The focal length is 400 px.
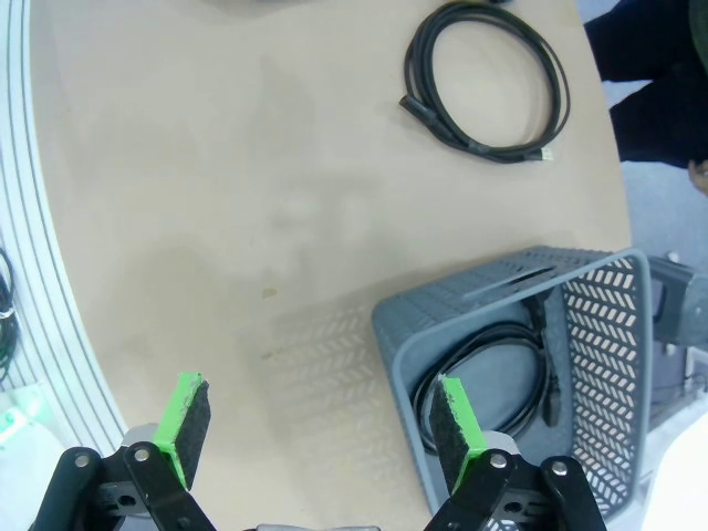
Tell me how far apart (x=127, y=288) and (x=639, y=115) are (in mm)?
868

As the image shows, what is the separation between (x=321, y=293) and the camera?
13.97 inches

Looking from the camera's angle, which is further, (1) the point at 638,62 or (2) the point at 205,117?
(1) the point at 638,62

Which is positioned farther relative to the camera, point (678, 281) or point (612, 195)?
point (678, 281)

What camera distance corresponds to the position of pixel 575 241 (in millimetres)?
386

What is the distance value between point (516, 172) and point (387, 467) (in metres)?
0.331

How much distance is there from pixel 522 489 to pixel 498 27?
0.407 m

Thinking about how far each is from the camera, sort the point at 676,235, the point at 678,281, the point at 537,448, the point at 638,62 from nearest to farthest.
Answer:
the point at 537,448 → the point at 638,62 → the point at 678,281 → the point at 676,235

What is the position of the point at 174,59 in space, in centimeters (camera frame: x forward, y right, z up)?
(30.0, -16.1, 19.2)

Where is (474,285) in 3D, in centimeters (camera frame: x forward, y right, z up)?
(30.9, 9.5, -1.0)

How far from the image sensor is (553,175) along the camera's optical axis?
0.369 meters

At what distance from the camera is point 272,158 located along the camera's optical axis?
0.330 m

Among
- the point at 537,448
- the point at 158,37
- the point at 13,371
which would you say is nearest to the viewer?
the point at 158,37

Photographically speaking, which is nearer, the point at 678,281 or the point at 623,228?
the point at 623,228

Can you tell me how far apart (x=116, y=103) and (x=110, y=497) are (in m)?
0.343

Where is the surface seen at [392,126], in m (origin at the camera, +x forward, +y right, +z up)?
(0.340, 0.034, 0.130)

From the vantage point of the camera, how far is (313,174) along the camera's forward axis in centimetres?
33.7

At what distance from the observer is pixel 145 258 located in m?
0.327

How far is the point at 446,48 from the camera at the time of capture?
333mm

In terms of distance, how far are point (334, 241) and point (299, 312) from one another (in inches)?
2.76

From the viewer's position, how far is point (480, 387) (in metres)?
0.392

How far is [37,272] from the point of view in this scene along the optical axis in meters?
0.310

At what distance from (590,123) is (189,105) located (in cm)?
40.5
